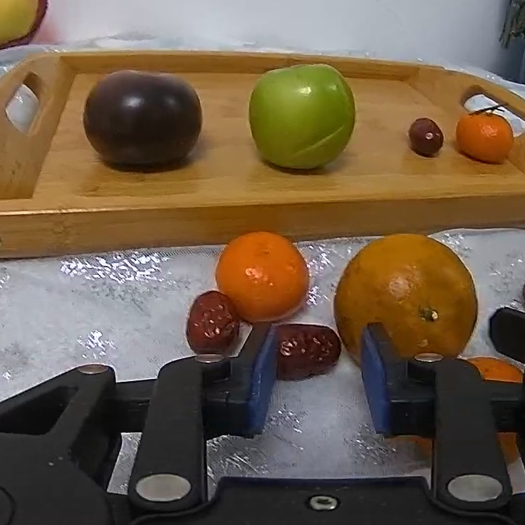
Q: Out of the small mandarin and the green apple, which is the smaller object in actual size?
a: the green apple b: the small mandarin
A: b
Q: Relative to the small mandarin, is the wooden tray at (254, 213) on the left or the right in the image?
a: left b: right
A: a
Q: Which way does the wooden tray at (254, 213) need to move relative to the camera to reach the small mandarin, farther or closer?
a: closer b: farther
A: b
